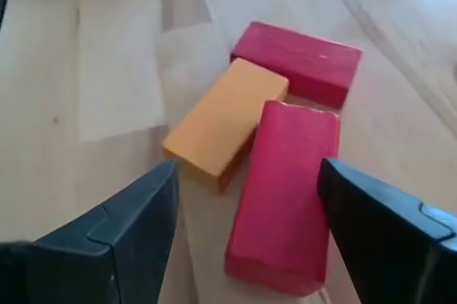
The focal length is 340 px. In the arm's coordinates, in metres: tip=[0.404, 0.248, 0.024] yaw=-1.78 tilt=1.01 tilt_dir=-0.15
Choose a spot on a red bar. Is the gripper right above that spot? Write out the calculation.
Red bar: at (277, 244)
Going straight down, the gripper lands at: (256, 180)
Gap right in the image ≈ 0.004 m
Gap up in the image ≈ -0.021 m
Image right, in the arm's axes = (cos(yaw), sin(yaw)) = (cos(-1.78), sin(-1.78)) = (-0.208, -0.978)
Image up, in the arm's axes = (-sin(yaw), cos(yaw)) = (0.978, -0.208)
Move = gap right × image right + gap up × image up = 0.004 × (-0.208, -0.978) + (-0.021) × (0.978, -0.208) = (-0.021, 0.000) m
Target = tip + move = (0.404, 0.248) + (-0.021, 0.000) = (0.383, 0.248) m
Length of the move = √((-0.021)² + 0.000²) = 0.021 m
Lined up (within 0.02 m)? 0.021 ≥ 0.02, so no
